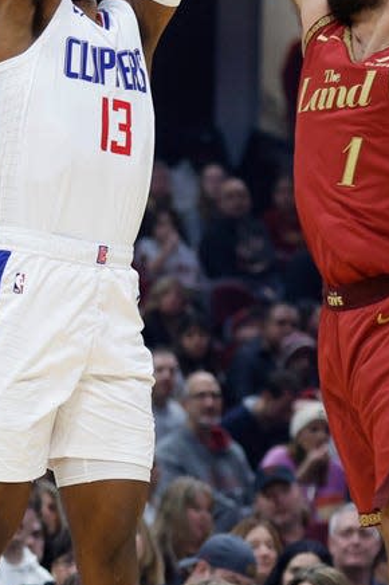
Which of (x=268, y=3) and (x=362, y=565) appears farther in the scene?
(x=268, y=3)

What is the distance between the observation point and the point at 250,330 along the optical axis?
29.9 meters

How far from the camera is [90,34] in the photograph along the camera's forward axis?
12.0 m

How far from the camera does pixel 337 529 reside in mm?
19846

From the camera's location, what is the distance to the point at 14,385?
453 inches

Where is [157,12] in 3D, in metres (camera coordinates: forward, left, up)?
(12.80, 0.11, 0.82)

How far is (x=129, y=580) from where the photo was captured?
11893 mm

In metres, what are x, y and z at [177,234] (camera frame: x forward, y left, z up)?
(32.90, 0.13, 0.44)

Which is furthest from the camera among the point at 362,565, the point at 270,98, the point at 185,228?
the point at 270,98

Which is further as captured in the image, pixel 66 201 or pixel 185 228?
pixel 185 228

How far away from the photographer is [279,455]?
83.6 feet

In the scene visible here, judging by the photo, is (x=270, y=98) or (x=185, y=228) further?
(x=270, y=98)

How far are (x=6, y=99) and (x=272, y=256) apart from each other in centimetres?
2316

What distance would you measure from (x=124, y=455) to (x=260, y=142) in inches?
1163

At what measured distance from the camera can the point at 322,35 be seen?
1206cm

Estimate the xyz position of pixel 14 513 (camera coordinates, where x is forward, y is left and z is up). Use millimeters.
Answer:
(11677, 482, -590)

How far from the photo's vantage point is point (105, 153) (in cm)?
1183

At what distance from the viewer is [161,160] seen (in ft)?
129

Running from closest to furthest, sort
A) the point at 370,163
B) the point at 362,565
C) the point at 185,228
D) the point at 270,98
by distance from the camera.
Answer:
the point at 370,163 → the point at 362,565 → the point at 185,228 → the point at 270,98

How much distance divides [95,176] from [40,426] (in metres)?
0.72

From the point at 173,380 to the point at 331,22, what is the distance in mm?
13850

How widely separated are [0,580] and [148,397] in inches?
272

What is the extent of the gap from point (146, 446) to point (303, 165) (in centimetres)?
89
